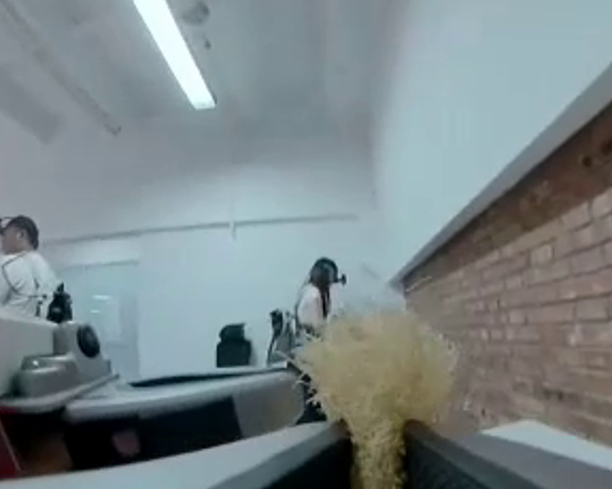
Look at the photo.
Prompt: Tell me how far into the scene the surface at x=249, y=319 sits, measured from the camera.
Response: Around 3.0 metres.

Prompt: So how far away from us is the surface at x=158, y=198 in this picture?
Response: Approximately 3.4 metres.

Prompt: The surface at x=389, y=260 — depth?
Response: Roughly 2.6 metres from the viewpoint.

Prompt: is the surface at x=194, y=158 closer than 6.7 metres to the camera
(yes/no)
Response: Yes.

Prompt: please estimate depth for the surface at x=470, y=141
Response: Estimated at 1.0 metres.

